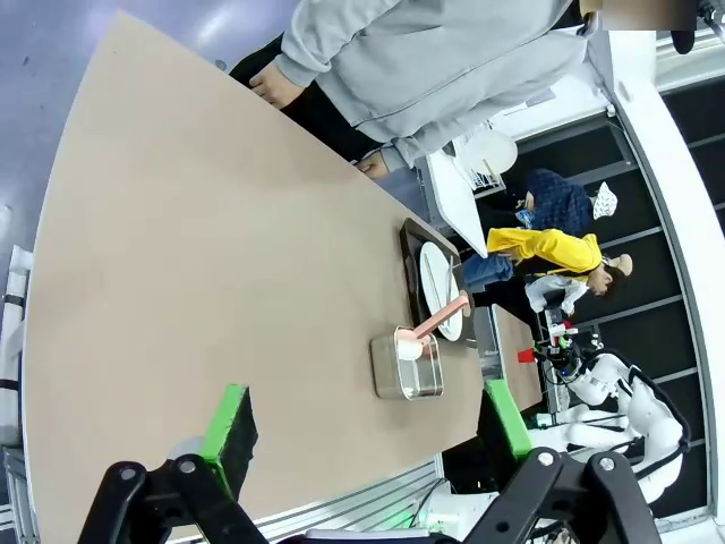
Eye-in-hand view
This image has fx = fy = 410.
1. Less than 1.3 metres between the lens and the surface at (x=203, y=32)?
No
2. Less than 9 metres between the lens and the surface at (x=664, y=213)?
Yes
3. Less than 4 metres between the lens and the surface at (x=522, y=385)?
Yes
4. Less than 2 metres between the lens and the surface at (x=640, y=275)?
No
